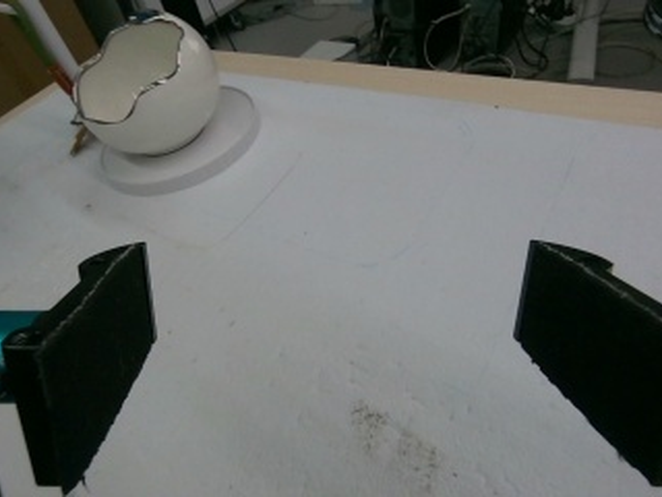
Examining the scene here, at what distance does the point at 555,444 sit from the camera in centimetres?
21.4

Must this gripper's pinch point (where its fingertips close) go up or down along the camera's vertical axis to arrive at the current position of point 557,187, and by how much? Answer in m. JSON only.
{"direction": "up", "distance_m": 0.048}

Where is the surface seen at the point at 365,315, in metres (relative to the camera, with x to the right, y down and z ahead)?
(0.020, 0.041, 0.276)

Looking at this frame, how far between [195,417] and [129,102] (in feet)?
1.07

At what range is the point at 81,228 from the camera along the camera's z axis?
38.6 cm

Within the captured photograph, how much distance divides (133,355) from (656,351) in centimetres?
8.8

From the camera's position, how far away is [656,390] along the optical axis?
0.07 m

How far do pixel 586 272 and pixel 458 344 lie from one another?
0.18 meters

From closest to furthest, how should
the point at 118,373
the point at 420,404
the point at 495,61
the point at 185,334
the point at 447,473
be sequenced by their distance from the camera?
1. the point at 118,373
2. the point at 447,473
3. the point at 420,404
4. the point at 185,334
5. the point at 495,61

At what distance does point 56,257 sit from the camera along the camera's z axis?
36.4 cm

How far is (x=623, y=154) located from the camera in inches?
13.04

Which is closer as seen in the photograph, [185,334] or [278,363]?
[278,363]

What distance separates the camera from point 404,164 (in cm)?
36.5

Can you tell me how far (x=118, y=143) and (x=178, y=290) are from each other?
0.16 m

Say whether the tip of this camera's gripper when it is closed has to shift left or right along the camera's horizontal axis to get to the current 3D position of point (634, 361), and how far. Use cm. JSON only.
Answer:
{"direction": "right", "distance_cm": 4.9}

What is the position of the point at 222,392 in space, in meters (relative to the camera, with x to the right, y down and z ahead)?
(-0.063, 0.084, 0.256)

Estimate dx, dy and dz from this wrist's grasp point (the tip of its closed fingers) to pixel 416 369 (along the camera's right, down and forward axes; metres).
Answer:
(0.048, 0.059, 0.135)

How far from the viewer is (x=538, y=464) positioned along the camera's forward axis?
20.9cm

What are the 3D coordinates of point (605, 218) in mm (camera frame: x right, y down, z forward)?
(169, -19, 296)

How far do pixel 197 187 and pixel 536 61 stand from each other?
158.1cm

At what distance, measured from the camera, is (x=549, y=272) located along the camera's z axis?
92mm

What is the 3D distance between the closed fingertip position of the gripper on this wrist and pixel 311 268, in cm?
19.7

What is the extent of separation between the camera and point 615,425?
0.258 feet

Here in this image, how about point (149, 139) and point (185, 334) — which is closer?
point (185, 334)

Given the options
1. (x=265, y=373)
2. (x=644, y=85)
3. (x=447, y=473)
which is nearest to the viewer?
(x=447, y=473)

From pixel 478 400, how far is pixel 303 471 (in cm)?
9.4

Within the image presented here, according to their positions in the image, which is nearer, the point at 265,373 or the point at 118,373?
the point at 118,373
